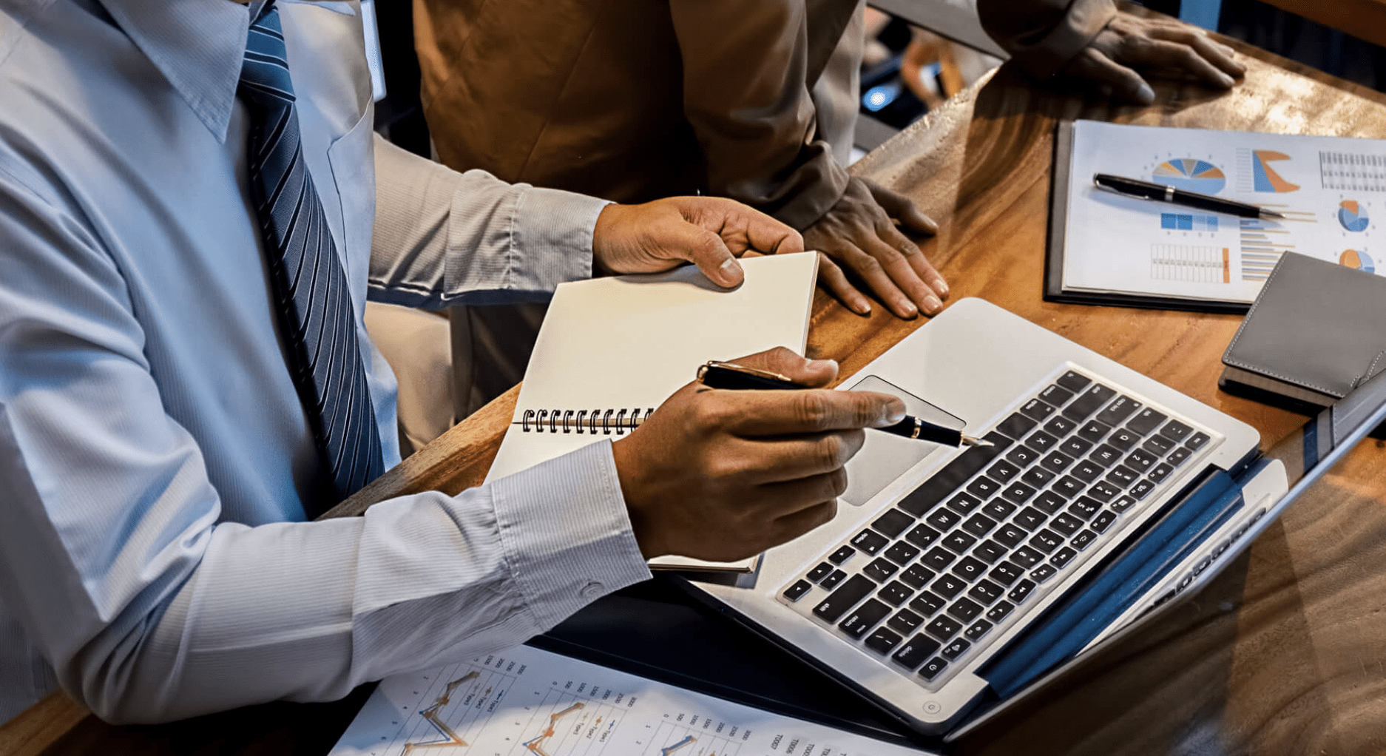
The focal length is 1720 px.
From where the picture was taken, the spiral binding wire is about 108.1 centimetres away.
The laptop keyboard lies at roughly 101.3 centimetres from the camera.
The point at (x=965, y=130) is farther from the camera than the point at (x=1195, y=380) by 25.3 centimetres.
